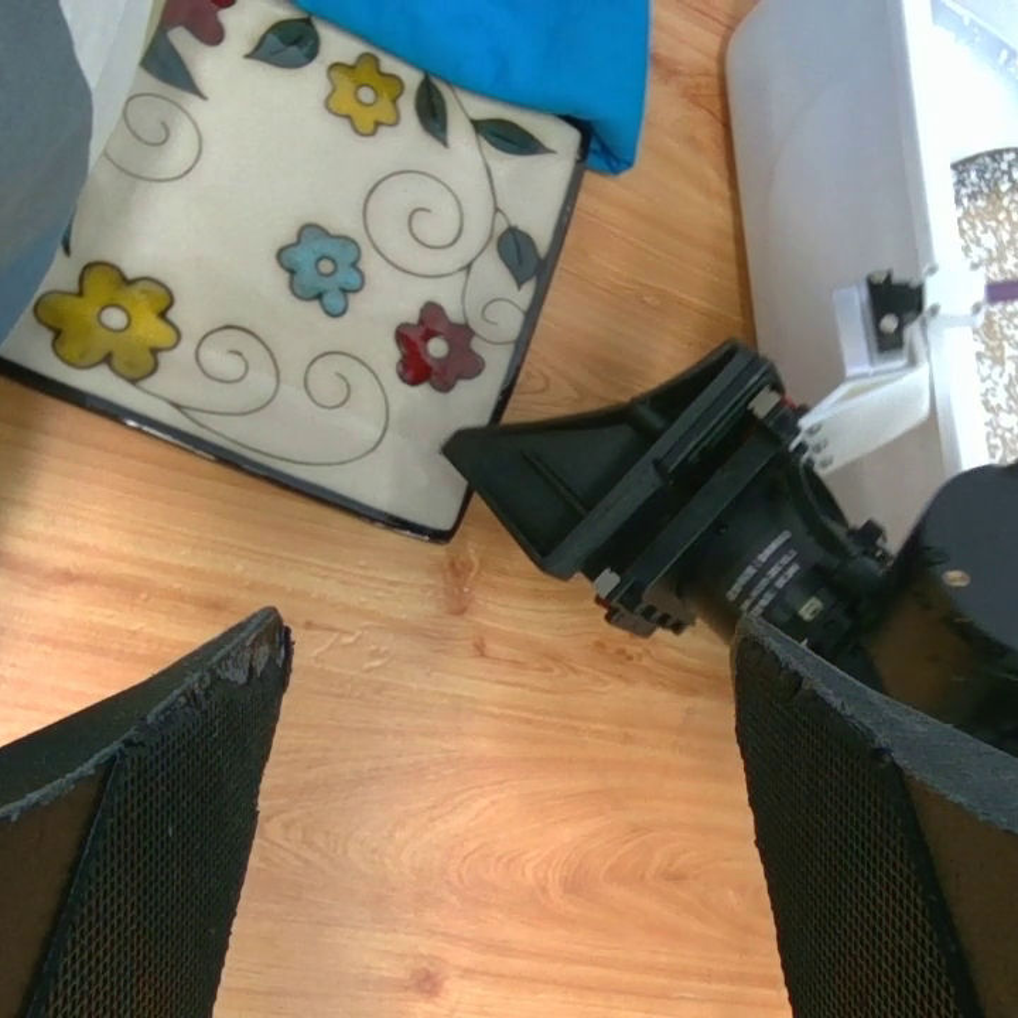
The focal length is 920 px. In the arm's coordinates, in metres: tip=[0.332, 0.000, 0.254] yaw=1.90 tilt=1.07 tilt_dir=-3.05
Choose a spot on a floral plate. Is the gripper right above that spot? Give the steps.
Floral plate: at (294, 256)
Where the gripper would land: (271, 640)
Gap right in the image ≈ 0.000 m
Gap up in the image ≈ 0.157 m
Image right, in the arm's axes = (cos(yaw), sin(yaw)) = (cos(1.90), sin(1.90)) = (-0.323, 0.946)
Image up, in the arm's axes = (-sin(yaw), cos(yaw)) = (-0.946, -0.323)
Move = gap right × image right + gap up × image up = 0.000 × (-0.323, 0.946) + 0.157 × (-0.946, -0.323) = (-0.149, -0.051) m
New position = tip + move = (0.332, 0.000) + (-0.149, -0.051) = (0.183, -0.051) m
Length of the move = √((-0.149)² + (-0.051)²) = 0.157 m
Lined up (within 0.02 m)? 0.157 ≥ 0.02, so no
